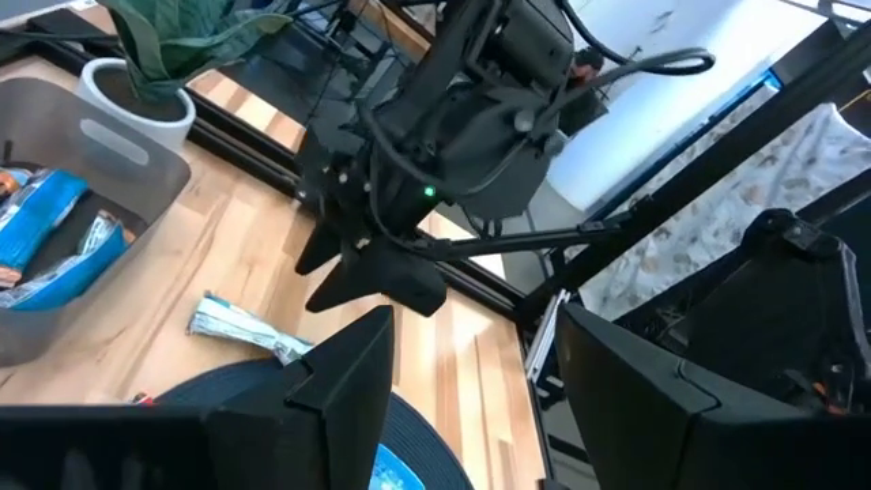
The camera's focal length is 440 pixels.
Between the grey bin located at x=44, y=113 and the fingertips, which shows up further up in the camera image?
the grey bin located at x=44, y=113

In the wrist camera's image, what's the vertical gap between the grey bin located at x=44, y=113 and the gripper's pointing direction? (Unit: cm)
up by 3.8

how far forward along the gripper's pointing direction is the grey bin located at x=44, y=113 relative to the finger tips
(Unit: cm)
28.4

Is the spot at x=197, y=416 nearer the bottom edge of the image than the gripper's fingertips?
yes

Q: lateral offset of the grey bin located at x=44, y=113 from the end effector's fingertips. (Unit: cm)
left by 34.1

